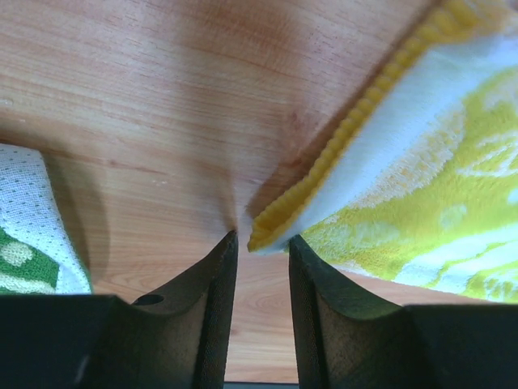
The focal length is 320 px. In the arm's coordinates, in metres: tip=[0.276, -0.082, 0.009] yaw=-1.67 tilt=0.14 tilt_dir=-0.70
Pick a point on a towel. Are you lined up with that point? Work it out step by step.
Towel: pixel (407, 198)
Spot straight below the gripper: (262, 240)
Gap right in the image ≈ 0.063 m
Gap up in the image ≈ 0.021 m
Image right, in the arm's axes = (cos(yaw), sin(yaw)) = (cos(-1.67), sin(-1.67)) = (-0.099, -0.995)
Image up, in the arm's axes = (-sin(yaw), cos(yaw)) = (0.995, -0.099)
Move = gap right × image right + gap up × image up = 0.063 × (-0.099, -0.995) + 0.021 × (0.995, -0.099) = (0.015, -0.065) m
Target = tip + move = (0.276, -0.082) + (0.015, -0.065) = (0.291, -0.147) m
Length of the move = √(0.015² + (-0.065)²) = 0.067 m
Lined up (within 0.02 m)? 0.067 ≥ 0.02, so no
